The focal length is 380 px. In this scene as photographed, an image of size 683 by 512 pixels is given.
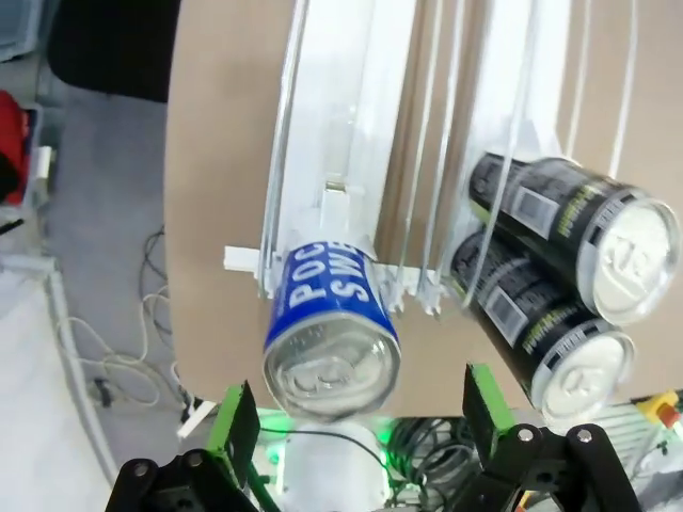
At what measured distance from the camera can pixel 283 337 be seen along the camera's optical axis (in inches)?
5.07

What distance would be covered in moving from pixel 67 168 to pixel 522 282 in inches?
55.33

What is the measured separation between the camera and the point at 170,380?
1.37m

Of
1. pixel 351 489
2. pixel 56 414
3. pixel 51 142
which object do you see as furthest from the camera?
pixel 56 414

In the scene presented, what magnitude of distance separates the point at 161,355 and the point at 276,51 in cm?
138.0

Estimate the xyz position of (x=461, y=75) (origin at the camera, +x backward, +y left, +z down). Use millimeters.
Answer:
(-223, -74, -132)

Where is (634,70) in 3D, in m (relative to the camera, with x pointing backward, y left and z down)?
(-0.224, -0.236, -0.170)

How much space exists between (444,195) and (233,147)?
0.476 feet

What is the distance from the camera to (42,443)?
107.8 cm

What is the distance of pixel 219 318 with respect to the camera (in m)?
0.28

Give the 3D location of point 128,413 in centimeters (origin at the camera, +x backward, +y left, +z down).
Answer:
(-143.2, 96.9, 60.3)

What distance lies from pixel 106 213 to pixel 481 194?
4.196ft

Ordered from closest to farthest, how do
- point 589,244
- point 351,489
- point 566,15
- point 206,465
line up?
point 206,465
point 589,244
point 566,15
point 351,489

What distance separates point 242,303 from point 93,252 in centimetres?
121.2

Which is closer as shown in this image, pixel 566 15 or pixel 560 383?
pixel 560 383

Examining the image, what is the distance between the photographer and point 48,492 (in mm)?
1052

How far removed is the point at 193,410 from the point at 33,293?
770mm

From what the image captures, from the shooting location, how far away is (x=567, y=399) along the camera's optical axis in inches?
5.88

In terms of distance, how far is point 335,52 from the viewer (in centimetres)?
21.1

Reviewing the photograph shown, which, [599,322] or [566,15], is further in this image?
[566,15]

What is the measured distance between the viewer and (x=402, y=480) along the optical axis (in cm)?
51.1

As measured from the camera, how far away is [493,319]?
0.20 metres

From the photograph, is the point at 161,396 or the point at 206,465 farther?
the point at 161,396
